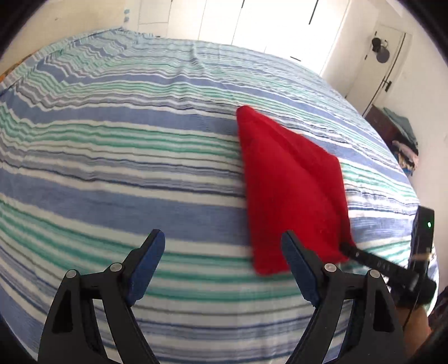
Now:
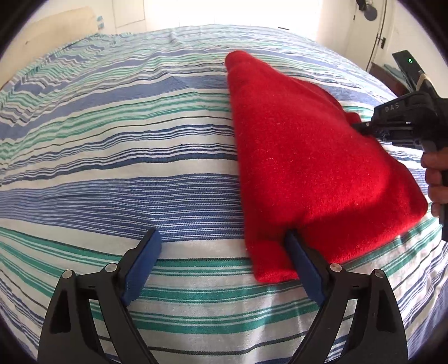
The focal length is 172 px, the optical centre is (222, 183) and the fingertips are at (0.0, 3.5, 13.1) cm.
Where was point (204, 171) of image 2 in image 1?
[221, 204]
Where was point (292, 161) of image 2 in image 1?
[284, 207]
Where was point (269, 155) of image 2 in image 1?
[268, 202]
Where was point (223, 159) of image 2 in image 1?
[236, 198]
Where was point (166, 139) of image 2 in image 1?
[195, 176]
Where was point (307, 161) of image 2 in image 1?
[294, 208]
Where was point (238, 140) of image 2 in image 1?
[246, 188]
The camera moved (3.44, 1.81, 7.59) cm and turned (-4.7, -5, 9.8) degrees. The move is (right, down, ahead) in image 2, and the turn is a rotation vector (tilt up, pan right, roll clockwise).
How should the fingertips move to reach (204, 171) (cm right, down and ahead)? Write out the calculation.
In image 1: (221, 204)
Lens distortion: small
Without the rotation = (221, 204) rotated by (4.7, 5, -9.8) degrees = (238, 188)
Shift in x = 238 - 204 = 34 px
Pixels from centre = 238 - 222 = 16 px
Depth = (focal length × move right - pixels from centre × move ahead) / shift = (172 × 3.44 - 16 × 7.59) / 34 = (591.68 - 121.44) / 34 = 470.24 / 34 = 13.8 cm
Right of the camera = (x - centre x) × depth / focal length = (204 - 222) × 13.8 / 172 = -1.4 cm
Down from the camera = (y - centre y) × depth / focal length = (171 - 183) × 13.8 / 172 = -1.0 cm
Offset = (right, down, depth) - fingertips = (-1.4, -1.0, 13.8) - (0.0, 3.5, 13.1) = (-1.4, -4.5, 0.7) cm
Is that point where the fingertips would close? no
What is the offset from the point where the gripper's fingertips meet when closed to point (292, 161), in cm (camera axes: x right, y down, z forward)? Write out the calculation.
In image 1: (284, 207)
Lens distortion: too large to triangulate
Depth by eye ≈ 11.2 cm
Right of the camera ≈ 4.9 cm
Down from the camera ≈ -1.5 cm
Offset = (right, down, depth) - fingertips = (4.9, -1.5, 11.2) - (0.0, 3.5, 13.1) = (4.9, -5.0, -1.9) cm
Is that point where the fingertips would close? no
